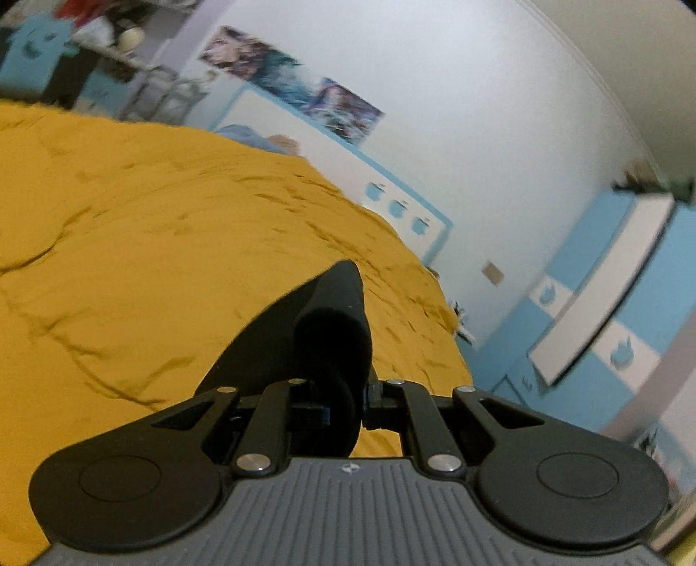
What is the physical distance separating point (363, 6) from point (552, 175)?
1.820m

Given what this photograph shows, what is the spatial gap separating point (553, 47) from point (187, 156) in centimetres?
263.0

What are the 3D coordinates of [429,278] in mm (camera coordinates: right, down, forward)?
(405, -51, 1691)

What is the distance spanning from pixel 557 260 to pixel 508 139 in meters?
0.925

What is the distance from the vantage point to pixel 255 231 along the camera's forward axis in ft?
3.126

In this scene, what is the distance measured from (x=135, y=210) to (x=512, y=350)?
2186 mm

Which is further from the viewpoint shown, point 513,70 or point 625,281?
point 513,70

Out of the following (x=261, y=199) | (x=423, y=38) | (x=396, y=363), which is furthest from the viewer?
(x=423, y=38)

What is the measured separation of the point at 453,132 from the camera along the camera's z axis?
6.370 ft

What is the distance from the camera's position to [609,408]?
1.075 metres

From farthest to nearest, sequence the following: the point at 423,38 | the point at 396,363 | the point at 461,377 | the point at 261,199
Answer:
the point at 423,38
the point at 261,199
the point at 461,377
the point at 396,363

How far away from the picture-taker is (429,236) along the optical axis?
2.117 meters

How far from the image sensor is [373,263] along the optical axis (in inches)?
57.36

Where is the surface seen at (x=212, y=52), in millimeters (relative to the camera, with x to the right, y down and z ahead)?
(-1018, -1716, 1758)

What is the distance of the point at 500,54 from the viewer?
1719 mm

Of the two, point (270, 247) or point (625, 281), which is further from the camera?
point (625, 281)

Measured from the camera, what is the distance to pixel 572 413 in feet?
4.109

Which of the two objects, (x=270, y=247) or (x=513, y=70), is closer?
(x=270, y=247)

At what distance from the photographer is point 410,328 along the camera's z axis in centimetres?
109.5

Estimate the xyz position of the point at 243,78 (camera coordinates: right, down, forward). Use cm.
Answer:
(-75.4, -145.4, 183.4)

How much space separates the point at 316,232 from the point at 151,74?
1529mm

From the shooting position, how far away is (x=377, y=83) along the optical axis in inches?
73.45

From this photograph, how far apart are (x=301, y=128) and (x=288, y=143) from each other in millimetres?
137
